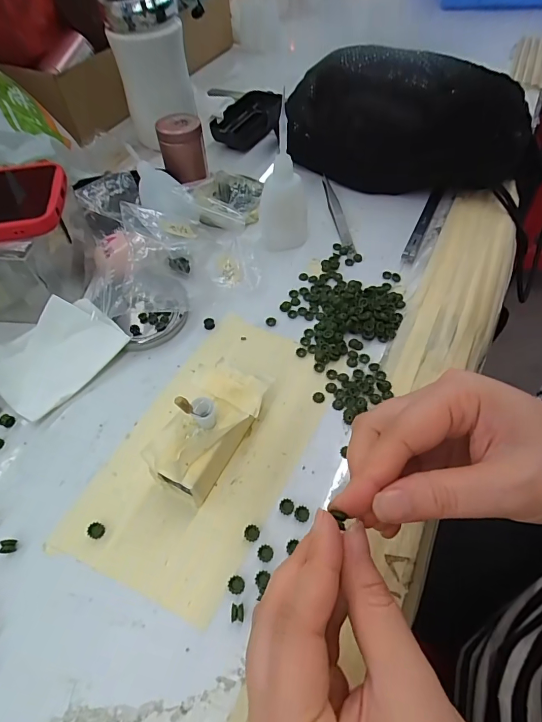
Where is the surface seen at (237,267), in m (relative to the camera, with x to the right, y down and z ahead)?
(-0.030, -0.083, 0.361)

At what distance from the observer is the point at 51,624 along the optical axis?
21.3cm

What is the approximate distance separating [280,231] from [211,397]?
0.635 feet

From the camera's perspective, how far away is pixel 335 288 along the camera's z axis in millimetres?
346

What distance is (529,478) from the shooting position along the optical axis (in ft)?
0.539

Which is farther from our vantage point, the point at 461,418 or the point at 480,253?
the point at 480,253

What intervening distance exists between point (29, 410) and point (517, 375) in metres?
1.649

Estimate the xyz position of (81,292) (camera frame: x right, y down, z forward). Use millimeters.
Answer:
(-166, -60, 356)

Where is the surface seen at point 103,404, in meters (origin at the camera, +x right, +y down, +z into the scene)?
(-0.120, 0.031, 0.289)

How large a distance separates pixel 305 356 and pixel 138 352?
0.130 meters

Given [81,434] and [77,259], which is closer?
[81,434]

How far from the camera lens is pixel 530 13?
0.780m

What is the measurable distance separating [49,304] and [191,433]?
0.165 metres

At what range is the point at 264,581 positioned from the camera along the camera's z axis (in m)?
0.221

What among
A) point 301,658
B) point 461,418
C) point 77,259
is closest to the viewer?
point 301,658

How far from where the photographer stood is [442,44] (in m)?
0.878

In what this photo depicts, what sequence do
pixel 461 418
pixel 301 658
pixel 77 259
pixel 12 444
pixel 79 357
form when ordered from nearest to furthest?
pixel 301 658
pixel 461 418
pixel 12 444
pixel 79 357
pixel 77 259

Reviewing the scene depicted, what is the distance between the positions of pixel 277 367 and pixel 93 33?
461 millimetres

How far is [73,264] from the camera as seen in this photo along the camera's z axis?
1.130 feet

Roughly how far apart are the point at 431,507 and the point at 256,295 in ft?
0.727

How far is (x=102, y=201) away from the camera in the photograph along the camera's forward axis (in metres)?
0.378

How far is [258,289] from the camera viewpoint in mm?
342

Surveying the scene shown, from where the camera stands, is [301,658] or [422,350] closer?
[301,658]
